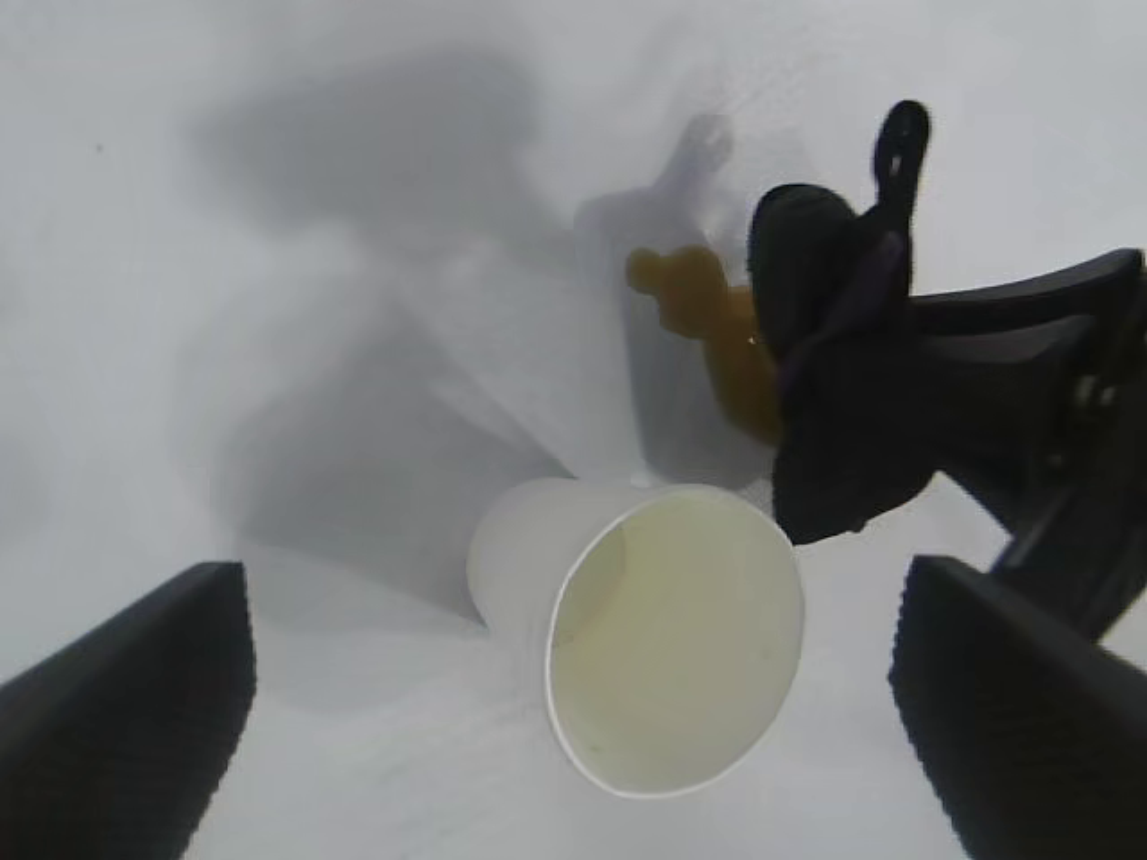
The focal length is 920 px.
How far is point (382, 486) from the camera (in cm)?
24.9
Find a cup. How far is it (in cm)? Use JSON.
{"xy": [647, 608], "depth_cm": 26.7}
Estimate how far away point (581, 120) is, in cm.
26.7
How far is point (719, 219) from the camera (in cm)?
29.1
